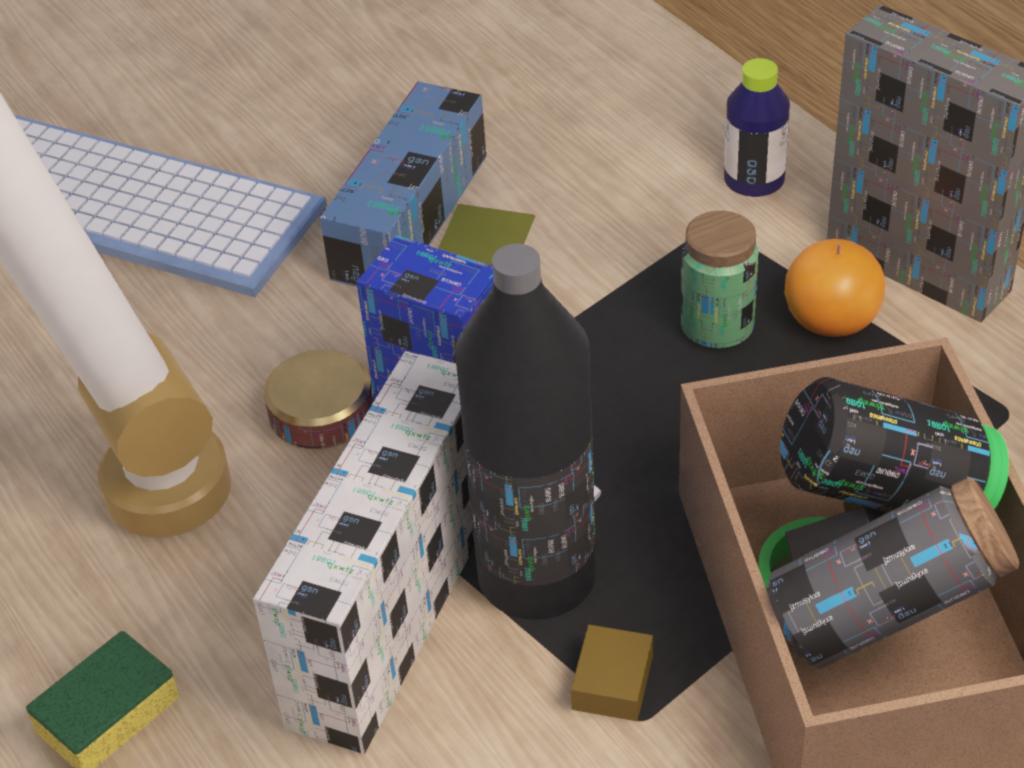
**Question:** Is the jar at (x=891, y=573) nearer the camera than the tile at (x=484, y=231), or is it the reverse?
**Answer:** The nearer to the camera, of the jar at (x=891, y=573) and the tile at (x=484, y=231), is the jar.

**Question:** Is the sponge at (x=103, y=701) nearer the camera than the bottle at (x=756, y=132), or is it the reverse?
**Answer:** The nearer to the camera, of the sponge at (x=103, y=701) and the bottle at (x=756, y=132), is the sponge.

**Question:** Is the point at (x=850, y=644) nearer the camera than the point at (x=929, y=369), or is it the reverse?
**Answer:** The nearer to the camera, of the point at (x=850, y=644) and the point at (x=929, y=369), is the point at (x=850, y=644).

